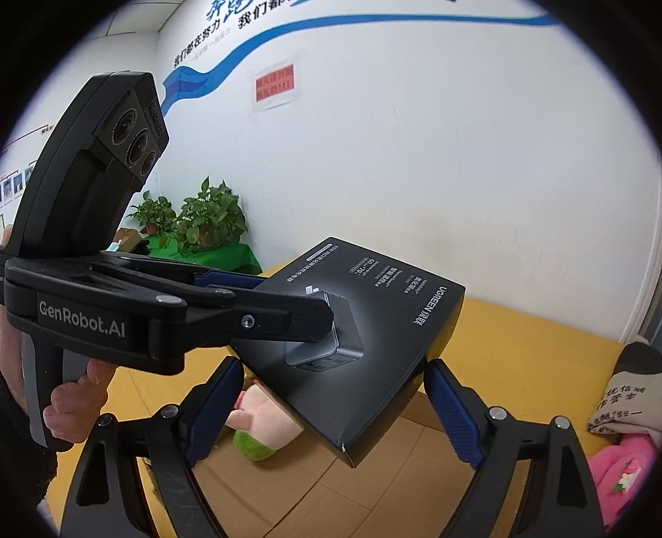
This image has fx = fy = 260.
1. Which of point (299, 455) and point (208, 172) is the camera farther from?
Point (208, 172).
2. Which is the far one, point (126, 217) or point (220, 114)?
Point (126, 217).
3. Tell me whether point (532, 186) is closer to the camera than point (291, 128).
Yes.
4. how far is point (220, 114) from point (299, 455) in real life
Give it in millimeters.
1483 millimetres.
